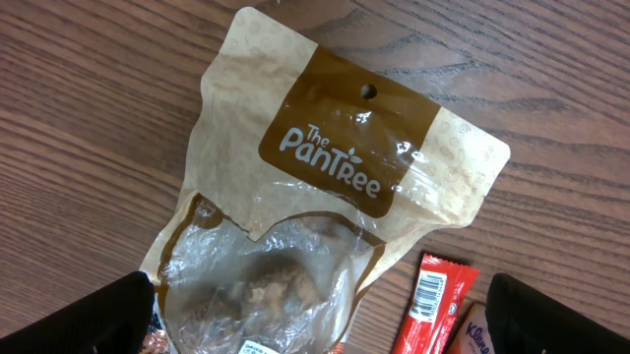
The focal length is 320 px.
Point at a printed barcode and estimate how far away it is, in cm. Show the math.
Location: (429, 289)
Opposite edges: (415, 292), (440, 299)
Size in pixels = √((440 − 415)² + (299 − 292)²) = 26 px
True size ≈ 1.5 cm
Depth = focal length × true size ÷ size in pixels = 320 × 1.5 ÷ 26 = 18.5 cm
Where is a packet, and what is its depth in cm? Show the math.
Location: (447, 278)
Opposite edges: (412, 304), (456, 318)
Size in pixels = √((456 − 412)² + (318 − 304)²) = 46 px
True size ≈ 2.8 cm
Depth = focal length × true size ÷ size in pixels = 320 × 2.8 ÷ 46 = 19.5 cm
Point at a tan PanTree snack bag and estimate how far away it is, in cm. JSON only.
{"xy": [338, 167], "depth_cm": 15.3}
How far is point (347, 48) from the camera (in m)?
0.162
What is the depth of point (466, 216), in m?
0.162
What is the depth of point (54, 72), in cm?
17.4
